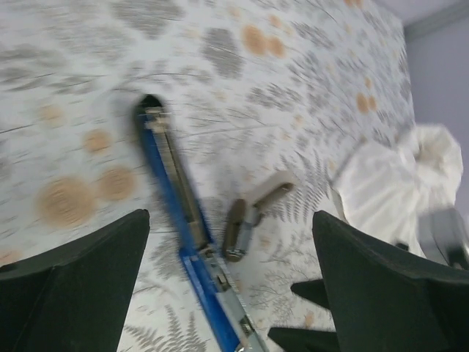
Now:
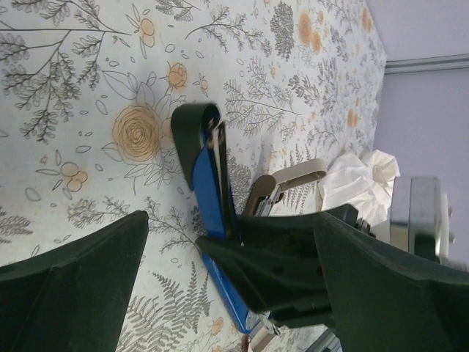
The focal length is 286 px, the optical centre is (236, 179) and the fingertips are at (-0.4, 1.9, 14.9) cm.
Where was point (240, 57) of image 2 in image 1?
[171, 98]
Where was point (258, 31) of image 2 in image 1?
[187, 67]
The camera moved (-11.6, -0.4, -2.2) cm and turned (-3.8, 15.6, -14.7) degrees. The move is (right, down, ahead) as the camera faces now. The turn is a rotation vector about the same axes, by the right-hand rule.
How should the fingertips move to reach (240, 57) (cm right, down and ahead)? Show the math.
In image 1: (171, 98)
Lens distortion: small
With the camera's turn undone = (171, 98) rotated by (3.8, -15.6, 14.7) degrees = (109, 42)
Shift in x = 109 − 240 = -131 px
Pixels from centre = 109 − 236 = -127 px
Depth = (focal length × move right − pixels from centre × move ahead) ÷ shift = (286 × (-11.6) − (-127) × (-2.2)) ÷ (-131) = (-3317.6 − 279.4) ÷ (-131) = -3597 ÷ (-131) = 27.5 cm
Right of the camera = (x − centre x) × depth ÷ focal length = (240 − 236) × 27.5 ÷ 286 = 0.4 cm
Down from the camera = (y − centre y) × depth ÷ focal length = (57 − 179) × 27.5 ÷ 286 = -11.7 cm
From the fingertips = (right, down, depth) − fingertips = (0.4, -11.7, 27.5) − (-0.4, 1.9, 14.9) = (0.8, -13.6, 12.6) cm
Between the fingers? no
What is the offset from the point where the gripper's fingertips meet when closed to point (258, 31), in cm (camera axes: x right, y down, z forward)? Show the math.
In image 1: (187, 67)
Lens distortion: small
With the camera's turn undone = (187, 67) rotated by (3.8, -15.6, 14.7) degrees = (136, 15)
Shift in x = 136 − 258 = -122 px
Pixels from centre = 136 − 236 = -100 px
Depth = (focal length × move right − pixels from centre × move ahead) ÷ shift = (286 × (-11.6) − (-100) × (-2.2)) ÷ (-122) = (-3317.6 − 220) ÷ (-122) = -3537.6 ÷ (-122) = 29.0 cm
Right of the camera ≈ 2.3 cm
Down from the camera ≈ -15.2 cm
From the fingertips = (right, down, depth) − fingertips = (2.3, -15.2, 29.0) − (-0.4, 1.9, 14.9) = (2.7, -17.1, 14.1) cm
Between the fingers? no
